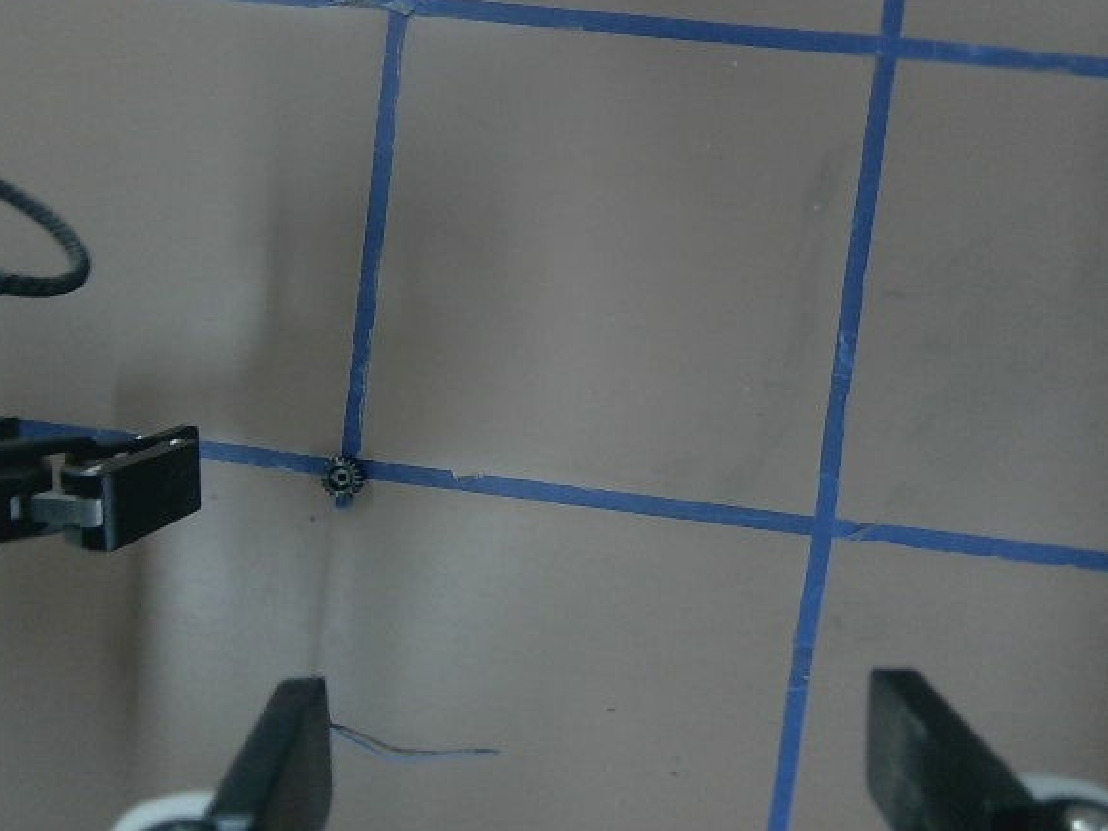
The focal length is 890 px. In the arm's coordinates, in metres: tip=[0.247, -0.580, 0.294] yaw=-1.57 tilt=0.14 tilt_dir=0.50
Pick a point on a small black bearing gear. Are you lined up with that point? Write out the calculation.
Small black bearing gear: pixel (342, 480)
Spot straight below the gripper: (592, 491)
Gap right in the picture ≈ -0.129 m
Gap up in the picture ≈ 0.009 m
Picture right, in the arm's axes = (cos(yaw), sin(yaw)) = (cos(-1.57), sin(-1.57)) = (0.001, -1.000)
Picture up, in the arm's axes = (-sin(yaw), cos(yaw)) = (1.000, 0.001)
Move = gap right · picture right + gap up · picture up = -0.129 · (0.001, -1.000) + 0.009 · (1.000, 0.001) = (0.009, 0.129) m
Target = tip + move = (0.247, -0.580) + (0.009, 0.129) = (0.256, -0.451) m
Length of the move = √(0.009² + 0.129²) = 0.129 m
Lined up (within 0.02 m)? 0.129 ≥ 0.02, so no
